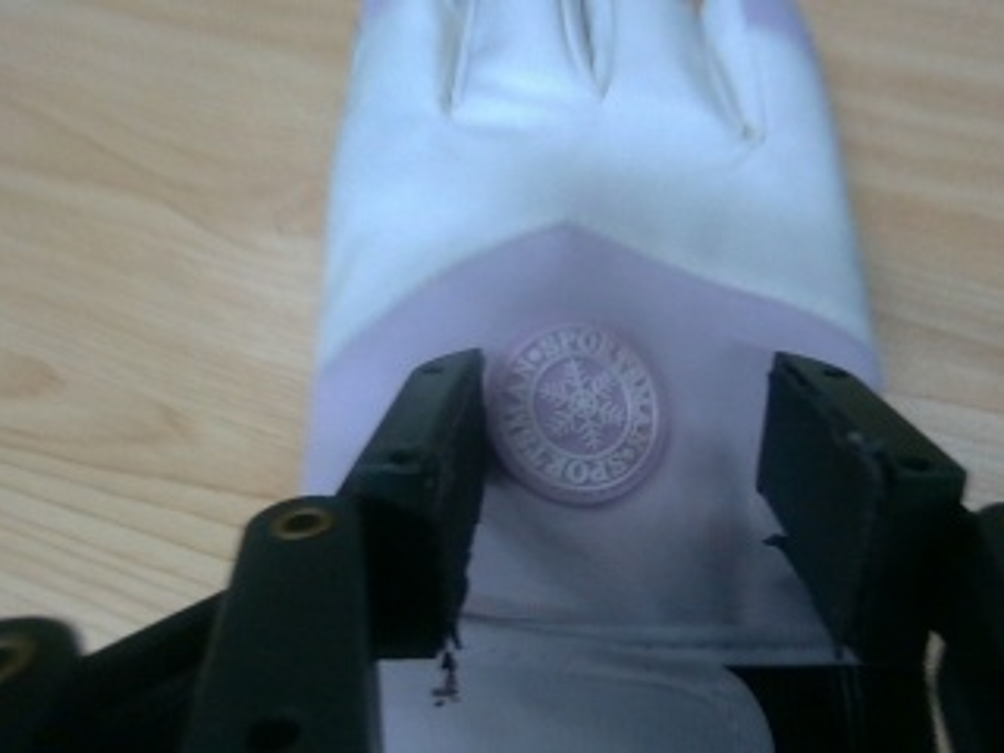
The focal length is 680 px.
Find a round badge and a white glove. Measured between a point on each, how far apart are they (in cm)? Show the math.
Round badge: pixel (575, 396), depth ≈ 10.2 cm
White glove: pixel (594, 227), depth ≈ 11.3 cm
Offset across the image ≈ 2.8 cm
Depth offset = 11.3 - 10.2 = 1.1 cm
Total distance = sqrt(offset across the image^2 + depth offset^2) = sqrt(2.8^2 + 1.1^2) = 3.0 cm
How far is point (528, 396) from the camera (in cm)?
10.2
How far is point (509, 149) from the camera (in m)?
0.12
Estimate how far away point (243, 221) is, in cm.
17.1
